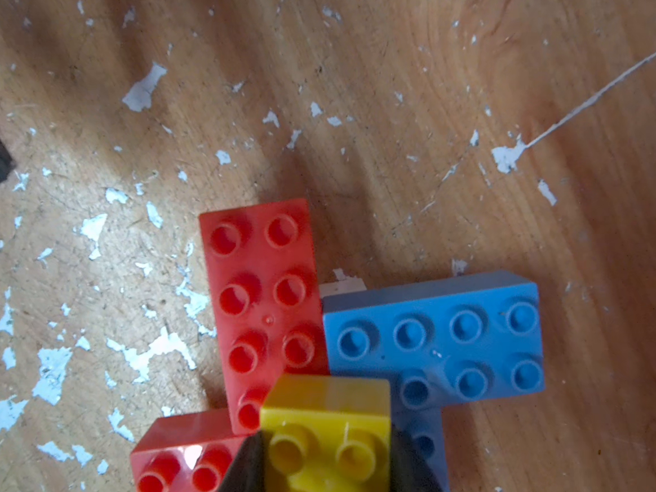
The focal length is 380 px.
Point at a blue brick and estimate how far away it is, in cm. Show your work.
Pixel: (450, 337)
Edge pixels: (328, 359), (540, 328)
Size in pixels = √((540 - 328)² + (359 - 328)²) = 214 px
Actual size ≈ 5.8 cm
Distance = focal length · actual size / size in pixels = 380 · 5.8 / 214 = 10.3 cm
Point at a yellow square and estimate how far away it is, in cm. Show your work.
Pixel: (326, 417)
Edge pixels: (266, 461), (388, 463)
Size in pixels = √((388 - 266)² + (463 - 461)²) = 122 px
Actual size ≈ 2.7 cm
Distance = focal length · actual size / size in pixels = 380 · 2.7 / 122 = 8.4 cm
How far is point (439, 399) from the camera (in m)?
0.11
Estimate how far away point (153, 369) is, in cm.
14.5
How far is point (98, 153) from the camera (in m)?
0.14
